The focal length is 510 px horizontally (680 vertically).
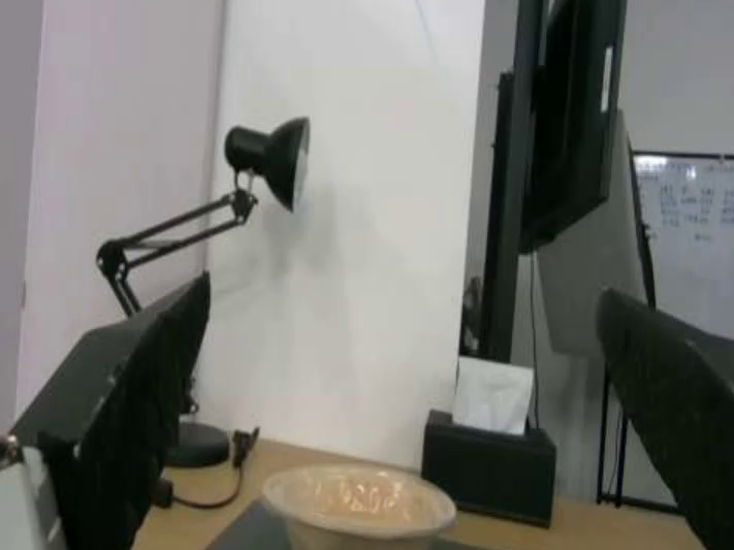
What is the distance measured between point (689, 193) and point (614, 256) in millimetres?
1183

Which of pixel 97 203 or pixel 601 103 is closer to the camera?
pixel 601 103

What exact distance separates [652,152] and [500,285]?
7.074 feet

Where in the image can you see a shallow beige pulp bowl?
(359, 522)

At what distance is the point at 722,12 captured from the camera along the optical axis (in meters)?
2.828

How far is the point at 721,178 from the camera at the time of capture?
2.623 metres

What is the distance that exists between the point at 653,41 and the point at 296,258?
8.985 feet

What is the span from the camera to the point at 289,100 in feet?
3.348

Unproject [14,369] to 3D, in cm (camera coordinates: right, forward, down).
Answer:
(-74.8, 104.5, 15.1)

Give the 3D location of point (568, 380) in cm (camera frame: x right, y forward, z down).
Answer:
(116.6, 291.9, 46.1)

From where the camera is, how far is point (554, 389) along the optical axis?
2.926 metres

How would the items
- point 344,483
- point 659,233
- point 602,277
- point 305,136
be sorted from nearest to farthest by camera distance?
point 344,483 < point 305,136 < point 602,277 < point 659,233

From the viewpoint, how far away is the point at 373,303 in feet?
3.187

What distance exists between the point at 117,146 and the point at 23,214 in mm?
234

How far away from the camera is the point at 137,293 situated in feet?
3.310

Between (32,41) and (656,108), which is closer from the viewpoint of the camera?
(32,41)

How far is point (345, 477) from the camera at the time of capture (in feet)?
2.002

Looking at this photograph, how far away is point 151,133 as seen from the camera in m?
1.030
